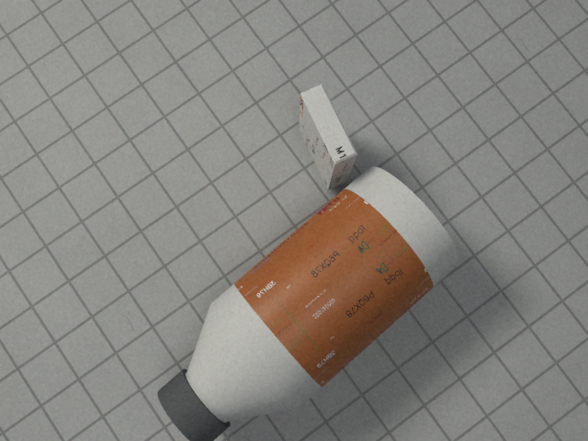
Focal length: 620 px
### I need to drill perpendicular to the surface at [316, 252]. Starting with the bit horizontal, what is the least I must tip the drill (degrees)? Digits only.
60

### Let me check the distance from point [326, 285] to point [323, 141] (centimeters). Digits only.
5.8

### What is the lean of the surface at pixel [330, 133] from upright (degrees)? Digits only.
90

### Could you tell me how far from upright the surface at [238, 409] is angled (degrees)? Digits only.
40

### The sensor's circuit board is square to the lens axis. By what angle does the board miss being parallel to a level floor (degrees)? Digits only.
9

